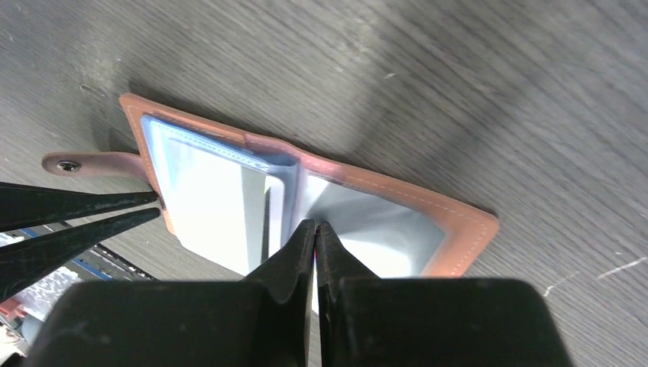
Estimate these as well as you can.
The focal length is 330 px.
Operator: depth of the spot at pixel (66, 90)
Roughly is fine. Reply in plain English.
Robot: 16 cm from the camera.
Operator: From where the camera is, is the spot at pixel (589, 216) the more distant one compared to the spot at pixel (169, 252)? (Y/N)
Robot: N
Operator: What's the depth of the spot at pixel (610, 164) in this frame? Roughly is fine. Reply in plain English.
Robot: It's about 9 cm away.
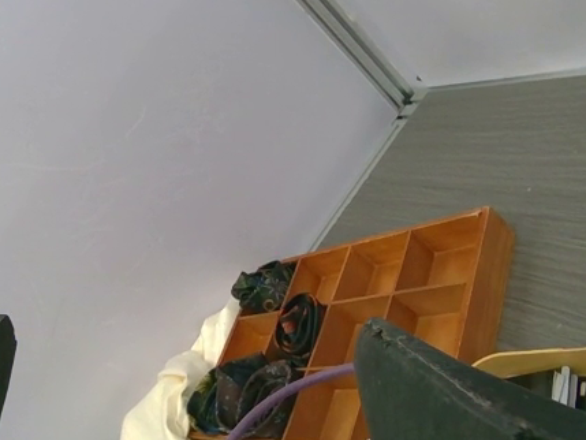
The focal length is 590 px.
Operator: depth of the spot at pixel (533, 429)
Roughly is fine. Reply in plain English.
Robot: 8 cm from the camera.
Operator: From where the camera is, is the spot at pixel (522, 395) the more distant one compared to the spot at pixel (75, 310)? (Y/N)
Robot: N
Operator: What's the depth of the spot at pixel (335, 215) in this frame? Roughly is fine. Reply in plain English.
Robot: It's about 90 cm away.
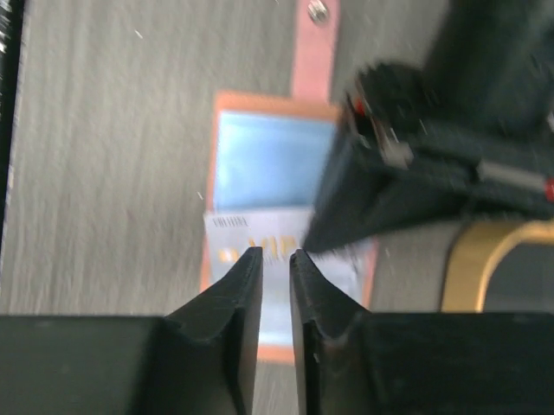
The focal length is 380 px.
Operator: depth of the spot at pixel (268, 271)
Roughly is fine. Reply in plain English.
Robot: 22 cm from the camera.
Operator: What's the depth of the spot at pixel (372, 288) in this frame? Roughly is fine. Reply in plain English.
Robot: It's about 24 cm away.
